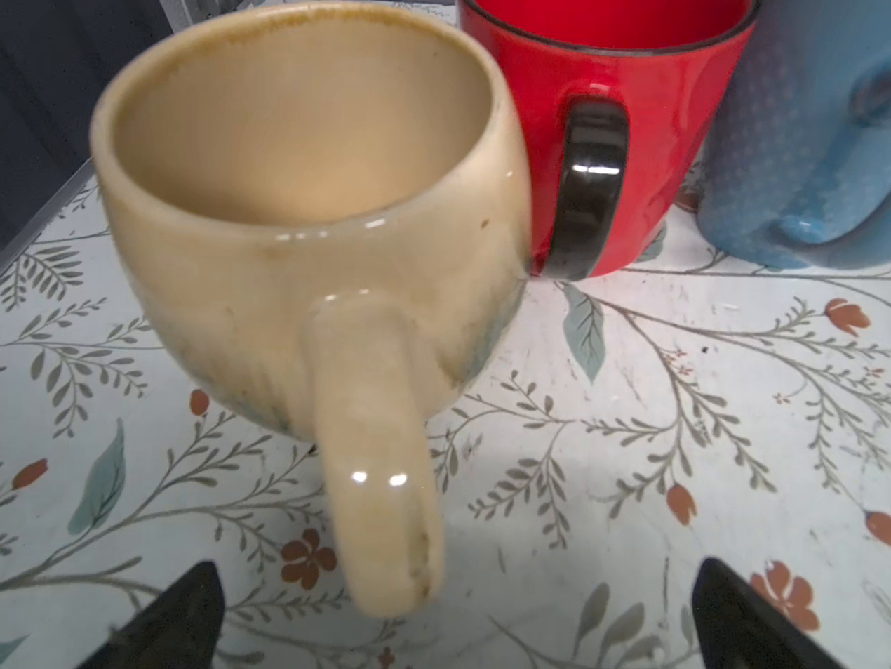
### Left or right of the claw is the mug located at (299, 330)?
left

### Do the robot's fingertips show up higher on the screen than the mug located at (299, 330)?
no

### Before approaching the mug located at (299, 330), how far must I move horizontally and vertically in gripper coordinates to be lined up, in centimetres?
2.7cm left, 4.8cm up

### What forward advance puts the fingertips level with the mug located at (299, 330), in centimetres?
approximately 1.3cm

